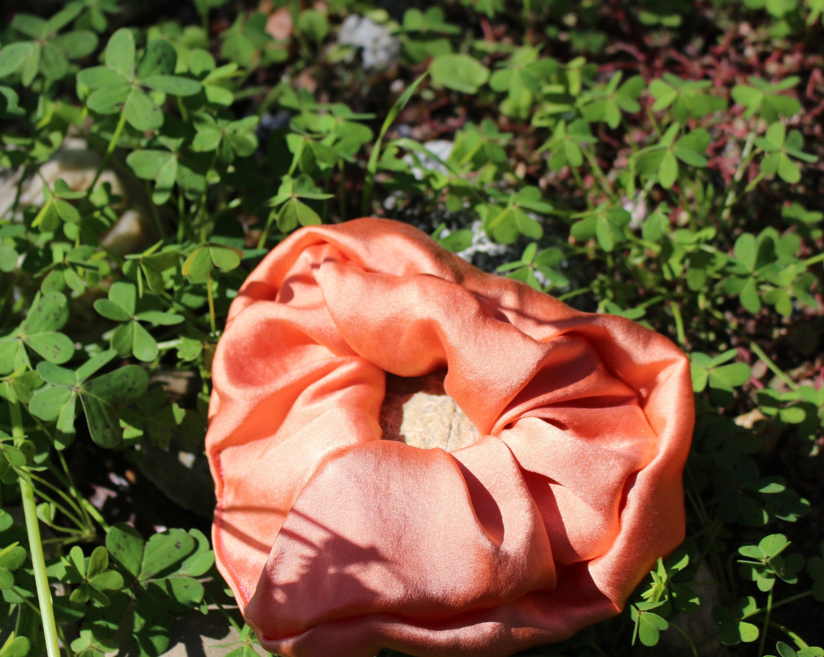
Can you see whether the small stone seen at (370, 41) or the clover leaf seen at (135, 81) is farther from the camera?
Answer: the small stone
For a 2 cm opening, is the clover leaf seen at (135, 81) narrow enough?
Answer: no
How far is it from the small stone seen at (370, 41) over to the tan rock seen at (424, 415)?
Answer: 16.1 cm
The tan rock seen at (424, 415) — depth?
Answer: 23.8 cm
